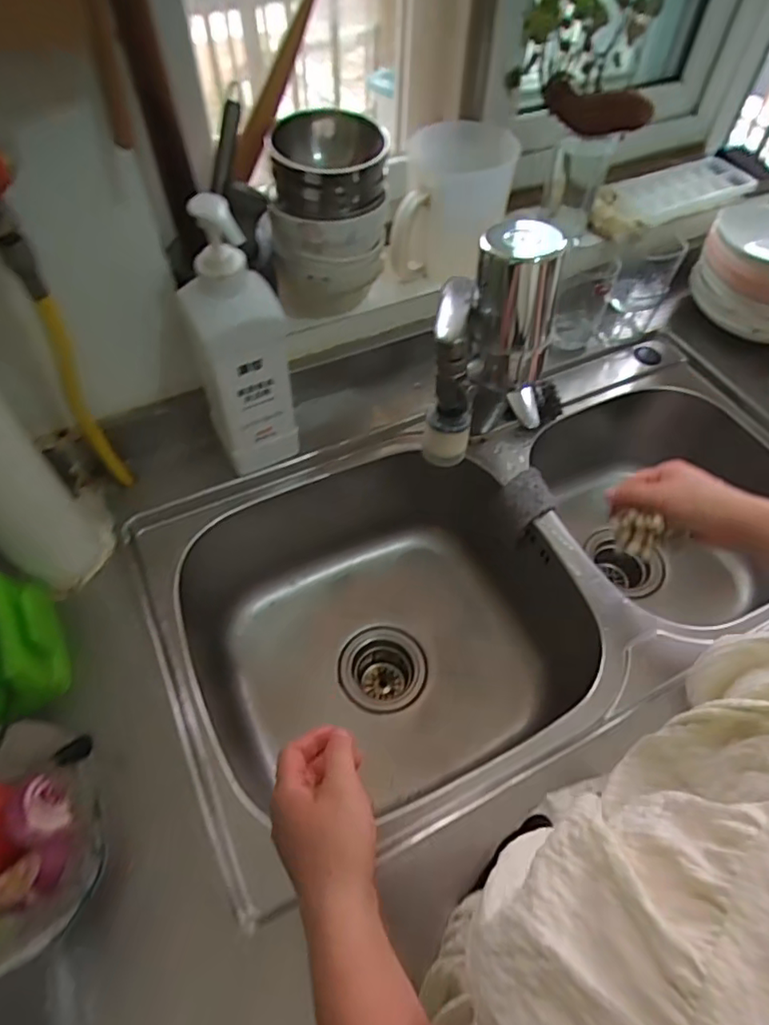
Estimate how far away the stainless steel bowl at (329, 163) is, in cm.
59.4
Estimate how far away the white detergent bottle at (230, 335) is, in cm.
57.2
